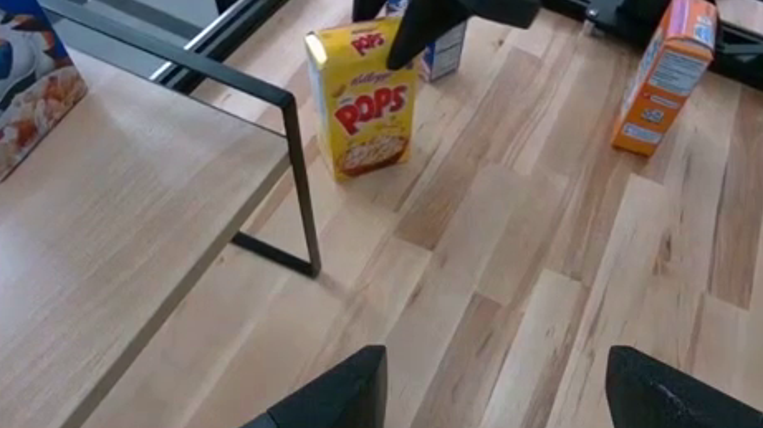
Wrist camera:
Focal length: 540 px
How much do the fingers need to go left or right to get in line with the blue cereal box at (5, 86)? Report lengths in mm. 219 left
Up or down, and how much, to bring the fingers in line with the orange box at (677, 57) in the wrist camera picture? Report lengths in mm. 78 up
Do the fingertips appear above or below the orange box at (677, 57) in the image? below
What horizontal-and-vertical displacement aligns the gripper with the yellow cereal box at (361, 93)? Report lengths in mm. 82 left, 49 up
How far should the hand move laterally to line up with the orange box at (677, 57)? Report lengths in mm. 172 right
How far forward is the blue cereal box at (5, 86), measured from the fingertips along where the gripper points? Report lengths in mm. 164
